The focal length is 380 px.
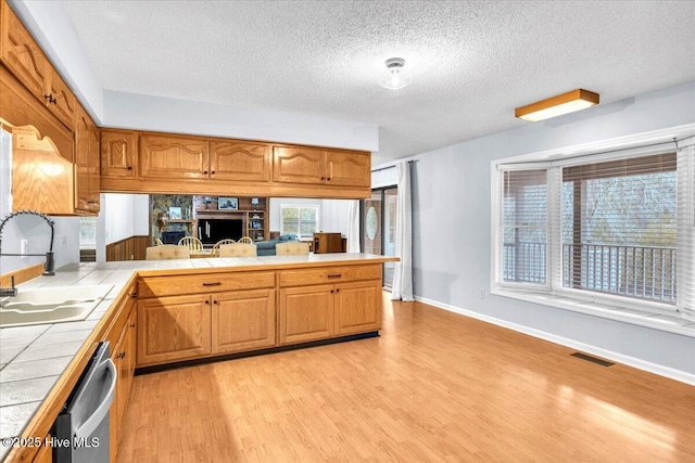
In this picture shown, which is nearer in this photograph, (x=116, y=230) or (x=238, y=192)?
(x=238, y=192)

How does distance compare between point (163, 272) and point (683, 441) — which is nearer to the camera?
point (683, 441)

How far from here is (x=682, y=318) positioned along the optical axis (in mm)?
3141

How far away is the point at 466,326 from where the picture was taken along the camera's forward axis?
4617 millimetres

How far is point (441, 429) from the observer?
2332mm

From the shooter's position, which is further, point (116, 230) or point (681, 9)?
point (116, 230)

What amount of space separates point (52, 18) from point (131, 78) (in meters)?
1.18

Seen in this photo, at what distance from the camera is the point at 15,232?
2.32 meters

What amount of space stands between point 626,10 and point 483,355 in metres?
2.87

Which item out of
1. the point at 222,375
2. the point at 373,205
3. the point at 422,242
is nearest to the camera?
the point at 222,375

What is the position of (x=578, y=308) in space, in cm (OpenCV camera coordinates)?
(227, 76, 375)

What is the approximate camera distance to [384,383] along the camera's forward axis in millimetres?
3006

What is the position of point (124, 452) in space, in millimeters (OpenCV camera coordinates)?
(-1213, 1204, 2072)

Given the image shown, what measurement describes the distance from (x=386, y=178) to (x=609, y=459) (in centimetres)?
544

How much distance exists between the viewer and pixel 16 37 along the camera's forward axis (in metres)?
1.54

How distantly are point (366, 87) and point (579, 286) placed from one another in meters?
3.06

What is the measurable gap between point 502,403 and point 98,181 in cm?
365

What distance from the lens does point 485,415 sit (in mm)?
2500

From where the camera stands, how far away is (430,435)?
2.27 metres

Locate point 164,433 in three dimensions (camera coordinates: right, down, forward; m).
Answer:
(-1.09, 1.21, 2.28)

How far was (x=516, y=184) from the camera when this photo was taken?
15.0ft

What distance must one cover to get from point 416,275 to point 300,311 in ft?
9.55

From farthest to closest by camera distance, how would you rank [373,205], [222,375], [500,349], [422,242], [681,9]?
[373,205] → [422,242] → [500,349] → [222,375] → [681,9]
